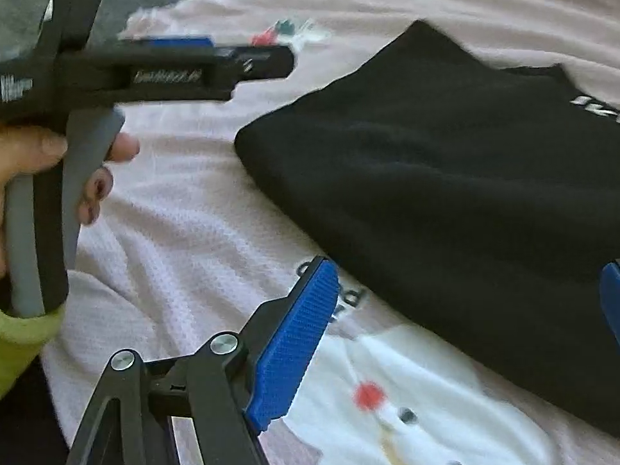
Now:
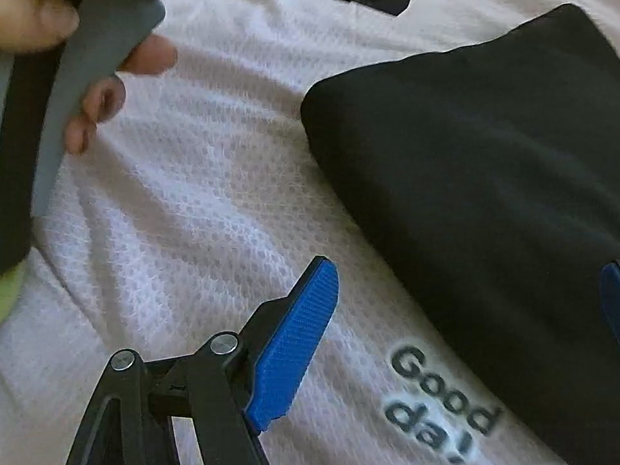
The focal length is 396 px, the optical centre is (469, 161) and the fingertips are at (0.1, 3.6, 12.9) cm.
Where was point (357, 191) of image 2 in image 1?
[287, 200]
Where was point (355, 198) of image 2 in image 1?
[288, 206]
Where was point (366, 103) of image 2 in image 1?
[276, 137]
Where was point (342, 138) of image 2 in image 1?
[267, 164]
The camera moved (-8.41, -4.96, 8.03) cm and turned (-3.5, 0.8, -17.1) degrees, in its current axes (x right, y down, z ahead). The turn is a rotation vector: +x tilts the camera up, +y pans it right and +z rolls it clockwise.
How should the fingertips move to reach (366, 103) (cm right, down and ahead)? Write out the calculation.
In image 1: (276, 137)
Lens distortion: too large to triangulate
Depth by eye: about 16.7 cm
Right of the camera: about -4.5 cm
Down from the camera: about -2.5 cm
From the fingertips = (right, down, depth) - fingertips = (-4.5, -2.5, 16.7) - (0.1, 3.6, 12.9) = (-4.6, -6.1, 3.8) cm
If I closed now, would that point be between the fingertips? no
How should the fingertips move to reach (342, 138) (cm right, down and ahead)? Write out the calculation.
In image 1: (267, 164)
Lens distortion: too large to triangulate
Depth by eye: about 15.5 cm
Right of the camera: about -5.2 cm
Down from the camera: about -0.9 cm
From the fingertips = (right, down, depth) - fingertips = (-5.2, -0.9, 15.5) - (0.1, 3.6, 12.9) = (-5.3, -4.5, 2.6) cm
If I closed now, would that point be between the fingertips? no
